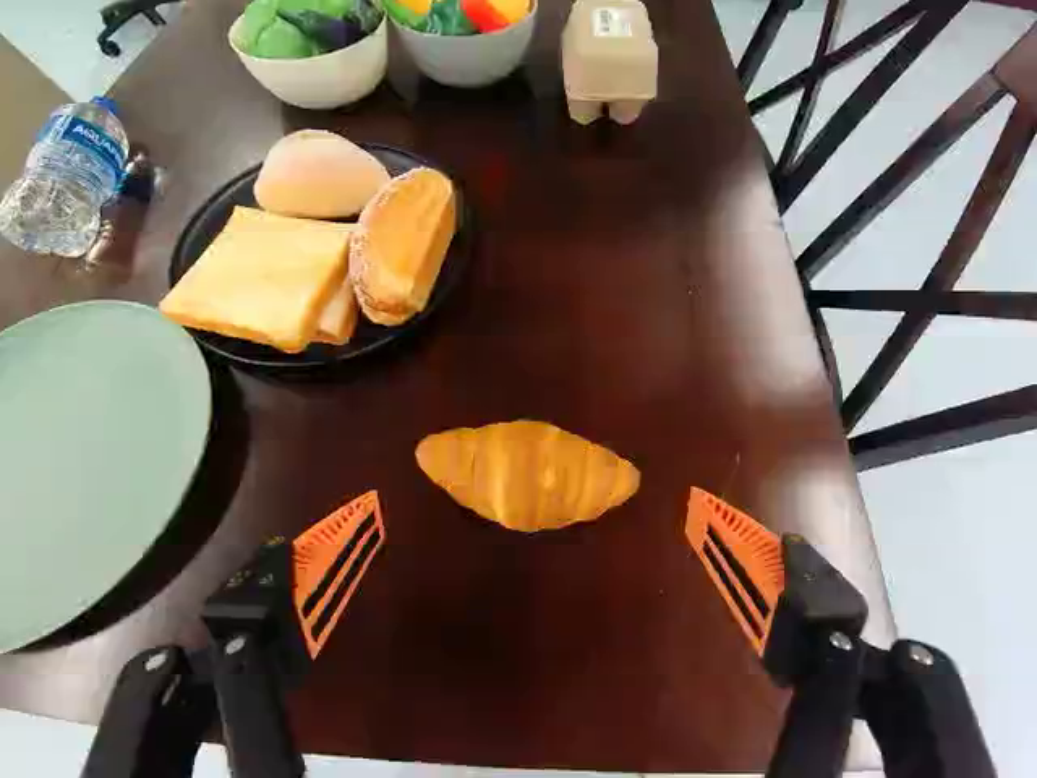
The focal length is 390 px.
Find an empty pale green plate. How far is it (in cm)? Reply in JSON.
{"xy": [89, 462], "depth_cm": 26.3}
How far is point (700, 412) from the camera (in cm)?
28.8
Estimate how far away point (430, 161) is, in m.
0.38
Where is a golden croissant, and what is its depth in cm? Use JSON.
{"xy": [529, 475], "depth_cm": 22.6}
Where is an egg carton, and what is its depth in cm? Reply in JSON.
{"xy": [610, 57], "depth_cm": 37.5}
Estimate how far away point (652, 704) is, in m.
0.22
